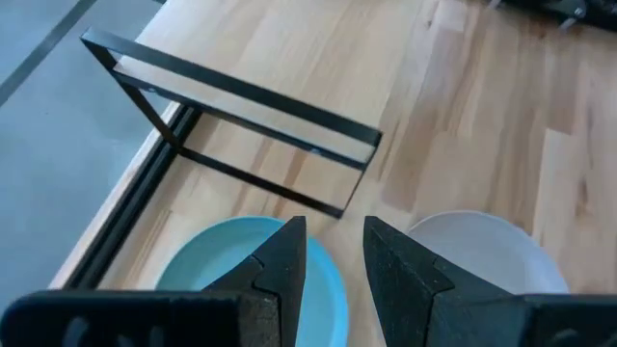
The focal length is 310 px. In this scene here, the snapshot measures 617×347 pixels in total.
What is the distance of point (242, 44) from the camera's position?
0.240m

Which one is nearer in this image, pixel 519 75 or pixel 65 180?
pixel 519 75

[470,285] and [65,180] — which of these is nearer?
[470,285]

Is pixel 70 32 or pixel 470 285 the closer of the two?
pixel 470 285

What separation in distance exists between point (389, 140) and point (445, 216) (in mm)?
110

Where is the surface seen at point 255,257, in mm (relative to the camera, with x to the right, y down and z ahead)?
(-13, 19, 73)

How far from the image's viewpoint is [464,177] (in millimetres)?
368

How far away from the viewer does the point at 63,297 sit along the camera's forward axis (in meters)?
0.034

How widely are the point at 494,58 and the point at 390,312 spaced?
47.3 centimetres

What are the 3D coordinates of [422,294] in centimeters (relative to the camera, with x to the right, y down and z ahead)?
(2.3, 2.4, 6.3)

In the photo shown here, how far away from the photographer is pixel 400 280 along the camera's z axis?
0.074m

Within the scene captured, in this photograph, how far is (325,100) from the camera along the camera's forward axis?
0.224 metres

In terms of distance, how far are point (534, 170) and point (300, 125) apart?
321 millimetres

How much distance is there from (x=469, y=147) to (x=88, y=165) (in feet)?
4.647

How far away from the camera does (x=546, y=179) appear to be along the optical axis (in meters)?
0.370

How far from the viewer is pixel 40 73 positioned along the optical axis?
141.3 centimetres

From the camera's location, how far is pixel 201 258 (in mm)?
318

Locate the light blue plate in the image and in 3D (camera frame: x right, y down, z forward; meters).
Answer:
[213, 265], at (-0.100, 0.092, 0.320)
